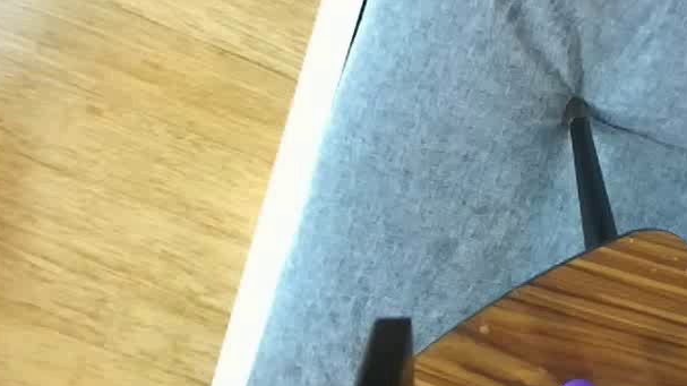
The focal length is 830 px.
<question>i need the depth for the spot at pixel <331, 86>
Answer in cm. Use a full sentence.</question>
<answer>Along the camera's viewing axis, the spot at pixel <331, 86> is 95.3 centimeters out.</answer>
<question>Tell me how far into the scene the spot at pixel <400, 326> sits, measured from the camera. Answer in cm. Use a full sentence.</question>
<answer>By my estimate, the spot at pixel <400, 326> is 15.2 centimeters from the camera.</answer>
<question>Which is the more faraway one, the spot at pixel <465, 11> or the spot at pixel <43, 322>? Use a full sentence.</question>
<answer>Of the pair the spot at pixel <465, 11> and the spot at pixel <43, 322>, the one farther out is the spot at pixel <43, 322>.</answer>
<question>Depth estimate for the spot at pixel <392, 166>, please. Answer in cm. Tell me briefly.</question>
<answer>The spot at pixel <392, 166> sits 87.6 centimeters from the camera.</answer>
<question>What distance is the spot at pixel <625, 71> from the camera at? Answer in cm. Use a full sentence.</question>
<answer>The camera is separated from the spot at pixel <625, 71> by 79.4 centimeters.</answer>
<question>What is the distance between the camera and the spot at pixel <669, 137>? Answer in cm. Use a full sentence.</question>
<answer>Measured from the camera, the spot at pixel <669, 137> is 80.3 centimeters away.</answer>
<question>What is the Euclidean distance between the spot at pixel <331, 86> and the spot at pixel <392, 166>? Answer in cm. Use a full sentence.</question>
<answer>Going straight from the spot at pixel <331, 86> to the spot at pixel <392, 166> covers 13.5 centimeters.</answer>
